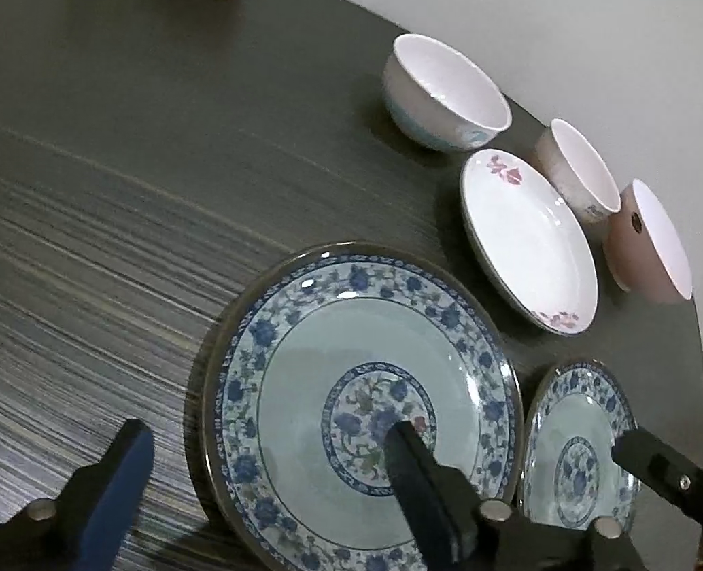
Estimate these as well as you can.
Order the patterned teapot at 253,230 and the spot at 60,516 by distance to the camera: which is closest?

I can't tell, because I don't see any patterned teapot.

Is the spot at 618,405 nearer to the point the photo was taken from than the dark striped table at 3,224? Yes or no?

no

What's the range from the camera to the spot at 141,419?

Maybe 16 centimetres.

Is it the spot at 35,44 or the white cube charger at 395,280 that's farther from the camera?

There isn't a white cube charger in this view.

